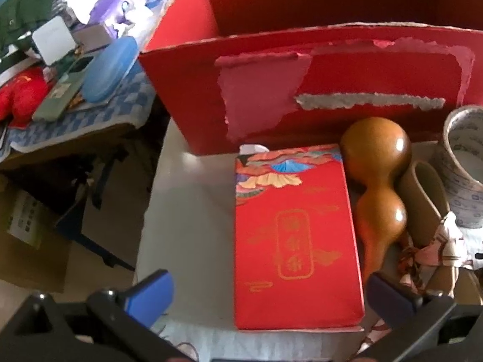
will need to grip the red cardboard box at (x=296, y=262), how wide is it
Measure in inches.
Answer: Close to 3.1 in.
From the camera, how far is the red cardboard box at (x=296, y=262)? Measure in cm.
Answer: About 19.8 cm.
